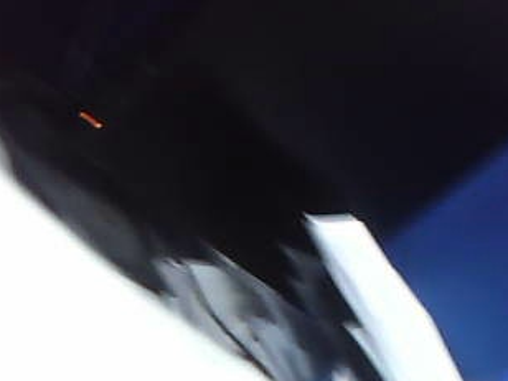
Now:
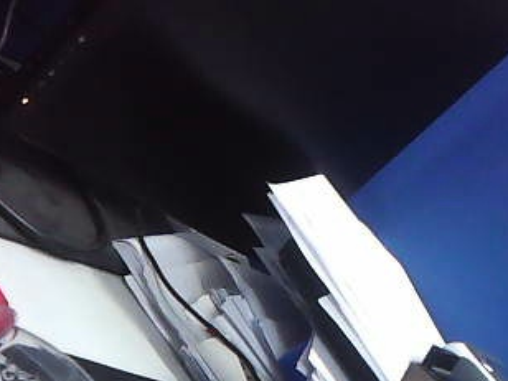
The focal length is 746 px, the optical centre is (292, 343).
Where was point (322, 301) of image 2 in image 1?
[354, 332]
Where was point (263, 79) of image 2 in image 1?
[312, 125]
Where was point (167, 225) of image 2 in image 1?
[209, 256]
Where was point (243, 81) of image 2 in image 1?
[294, 125]
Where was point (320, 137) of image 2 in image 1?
[360, 184]
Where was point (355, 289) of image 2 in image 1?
[387, 328]
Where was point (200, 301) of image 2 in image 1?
[238, 327]
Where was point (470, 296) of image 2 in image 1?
[493, 347]
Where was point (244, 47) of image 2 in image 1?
[298, 93]
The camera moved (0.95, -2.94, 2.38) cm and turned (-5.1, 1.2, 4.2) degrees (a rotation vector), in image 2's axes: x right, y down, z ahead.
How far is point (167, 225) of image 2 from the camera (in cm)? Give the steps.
Same point in image 1: (209, 256)
Lens distortion: small
Corrected for the turn = (209, 256) rotated by (5.1, -1.2, -4.2) degrees = (183, 195)
Parallax in y = 195 - 225 = -30 px
Pixels from centre = 195 - 343 = -148 px
Depth = (focal length * move down - pixels from centre * move ahead) / parallax = (746 * (-2.94) - (-148) * 2.38) / (-30) = (-2193.24 - (-352.24)) / (-30) = -1841 / (-30) = 61.4 cm
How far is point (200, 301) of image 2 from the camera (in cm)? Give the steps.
Same point in image 1: (238, 327)
Lens distortion: small
Corrected for the turn = (238, 327) rotated by (5.1, -1.2, -4.2) degrees = (218, 265)
Parallax in y = 265 - 301 = -36 px
Pixels from centre = 265 - 343 = -78 px
Depth = (focal length * move down - pixels from centre * move ahead) / parallax = (746 * (-2.94) - (-78) * 2.38) / (-36) = (-2193.24 - (-185.64)) / (-36) = -2007.6 / (-36) = 55.8 cm
